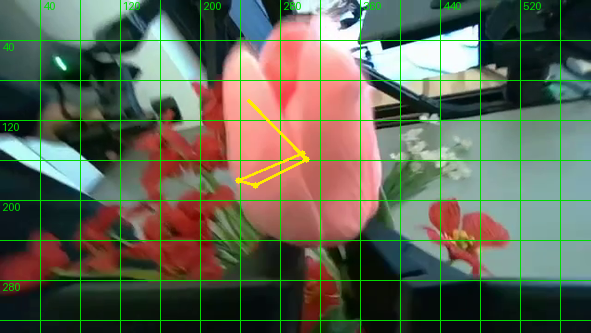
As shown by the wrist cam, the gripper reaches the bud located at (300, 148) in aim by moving up.
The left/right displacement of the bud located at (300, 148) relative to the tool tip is 0.011 metres to the left.
